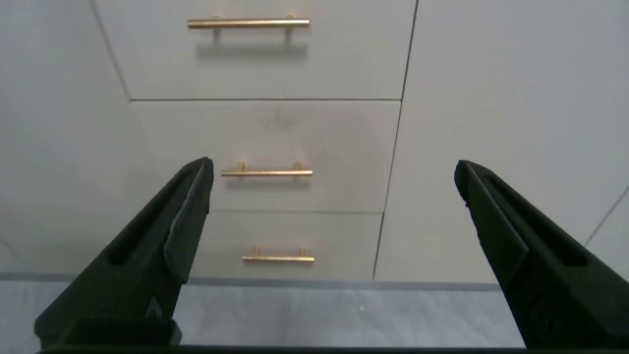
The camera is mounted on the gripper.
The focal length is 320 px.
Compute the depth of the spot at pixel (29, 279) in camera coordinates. 84.9 centimeters
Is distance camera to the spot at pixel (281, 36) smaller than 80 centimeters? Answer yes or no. Yes
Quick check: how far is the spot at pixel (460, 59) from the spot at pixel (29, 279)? 111.8 centimeters
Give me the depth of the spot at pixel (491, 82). 43.3 centimeters
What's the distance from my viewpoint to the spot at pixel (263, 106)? 46.5 centimeters
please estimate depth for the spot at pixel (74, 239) 67.4 centimeters
